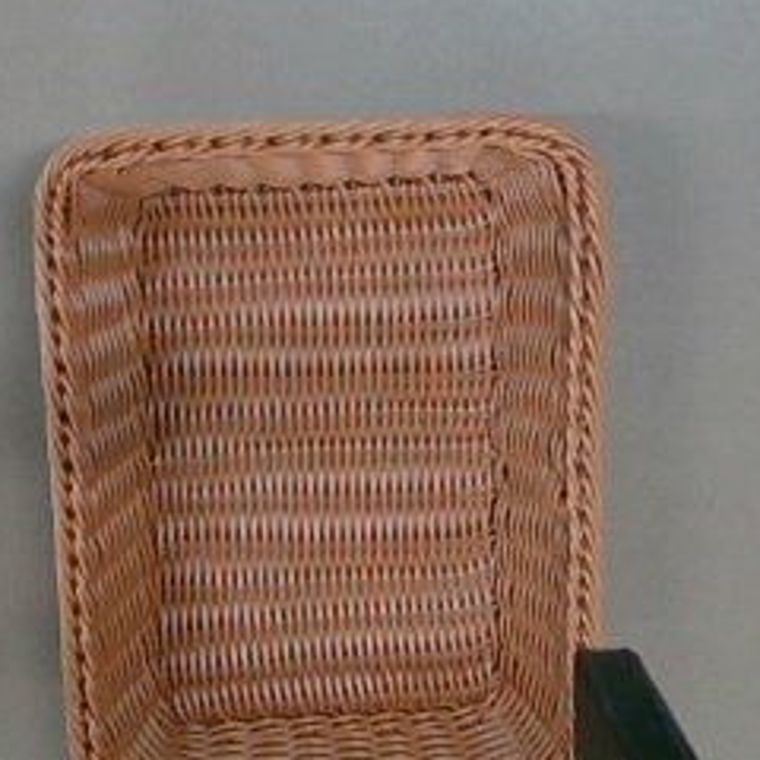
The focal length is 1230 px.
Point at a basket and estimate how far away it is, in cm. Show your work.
Location: (321, 334)
Edges: (54, 493), (595, 476)
Span in the image = sqrt((595 - 54)^2 + (493 - 476)^2) = 541 px
Actual span ≈ 24.0 cm
Depth = focal length * actual span / span in the image = 1230 * 24.0 / 541 = 54.6 cm
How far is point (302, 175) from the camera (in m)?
0.568
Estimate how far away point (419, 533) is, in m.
0.602
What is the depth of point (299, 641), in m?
0.612
